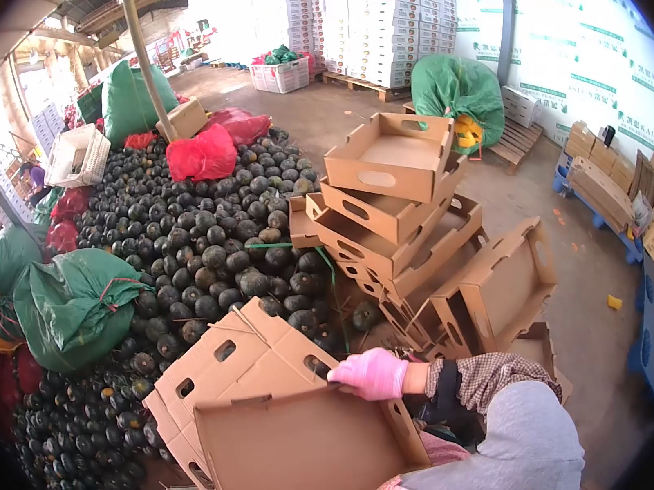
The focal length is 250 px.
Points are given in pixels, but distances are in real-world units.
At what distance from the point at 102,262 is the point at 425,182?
4.027 ft

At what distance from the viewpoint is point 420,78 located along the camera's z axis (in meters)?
1.445

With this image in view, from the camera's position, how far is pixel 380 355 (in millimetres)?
363

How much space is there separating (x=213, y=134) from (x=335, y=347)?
1365 mm

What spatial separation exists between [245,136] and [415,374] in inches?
67.23

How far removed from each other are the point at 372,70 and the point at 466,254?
2263 mm

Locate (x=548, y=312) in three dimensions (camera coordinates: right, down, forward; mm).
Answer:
(978, 315, 755)

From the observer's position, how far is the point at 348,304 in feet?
2.952

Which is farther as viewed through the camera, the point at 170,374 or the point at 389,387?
the point at 170,374

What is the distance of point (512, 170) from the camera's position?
50.01 inches

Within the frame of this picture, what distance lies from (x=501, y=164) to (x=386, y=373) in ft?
5.331

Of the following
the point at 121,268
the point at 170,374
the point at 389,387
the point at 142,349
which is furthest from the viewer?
the point at 121,268

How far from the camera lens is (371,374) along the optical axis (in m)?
0.330

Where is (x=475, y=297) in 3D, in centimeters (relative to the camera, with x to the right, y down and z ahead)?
(30.3, 11.0, 44.2)

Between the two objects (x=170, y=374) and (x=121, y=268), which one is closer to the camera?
(x=170, y=374)

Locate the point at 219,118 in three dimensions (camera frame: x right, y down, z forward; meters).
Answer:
(-0.887, -1.037, 1.747)

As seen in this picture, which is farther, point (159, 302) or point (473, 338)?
point (159, 302)

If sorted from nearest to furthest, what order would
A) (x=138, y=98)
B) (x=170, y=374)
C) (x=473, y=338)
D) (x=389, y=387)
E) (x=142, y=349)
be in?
(x=389, y=387) < (x=170, y=374) < (x=473, y=338) < (x=142, y=349) < (x=138, y=98)

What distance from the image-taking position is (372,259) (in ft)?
1.654

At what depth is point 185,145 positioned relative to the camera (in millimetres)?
1236

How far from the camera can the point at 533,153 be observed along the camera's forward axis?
1.329 meters

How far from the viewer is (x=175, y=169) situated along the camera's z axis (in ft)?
4.026

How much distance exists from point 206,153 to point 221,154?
0.104 metres
